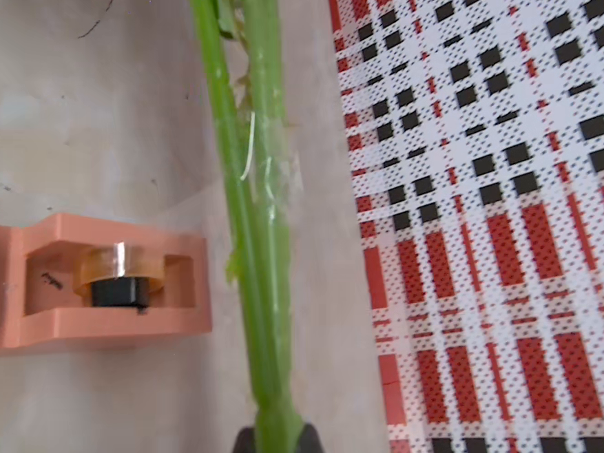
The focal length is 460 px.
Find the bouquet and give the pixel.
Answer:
(252, 228)

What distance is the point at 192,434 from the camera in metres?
0.270

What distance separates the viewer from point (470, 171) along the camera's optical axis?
0.518 metres

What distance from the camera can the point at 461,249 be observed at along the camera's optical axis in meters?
0.510

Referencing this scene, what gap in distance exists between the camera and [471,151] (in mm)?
521

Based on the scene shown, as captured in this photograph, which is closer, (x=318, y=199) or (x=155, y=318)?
(x=155, y=318)

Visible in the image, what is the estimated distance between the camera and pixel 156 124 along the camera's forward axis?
303mm

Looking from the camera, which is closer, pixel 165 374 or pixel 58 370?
pixel 58 370

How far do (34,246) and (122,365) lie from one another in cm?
9.0

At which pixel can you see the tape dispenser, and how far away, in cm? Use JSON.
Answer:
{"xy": [36, 290], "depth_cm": 18.3}

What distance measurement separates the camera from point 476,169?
20.28 inches

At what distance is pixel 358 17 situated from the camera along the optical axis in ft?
2.108

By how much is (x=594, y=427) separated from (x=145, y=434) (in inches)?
14.84

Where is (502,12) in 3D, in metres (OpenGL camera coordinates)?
(0.222, 0.225, -0.525)

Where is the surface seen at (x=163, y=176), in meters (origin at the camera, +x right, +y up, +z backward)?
(-0.092, 0.031, -0.297)

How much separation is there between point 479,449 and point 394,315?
144 mm

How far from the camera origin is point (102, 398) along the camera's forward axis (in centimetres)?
22.8

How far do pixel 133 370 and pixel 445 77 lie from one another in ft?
1.532

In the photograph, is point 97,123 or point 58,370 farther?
point 97,123
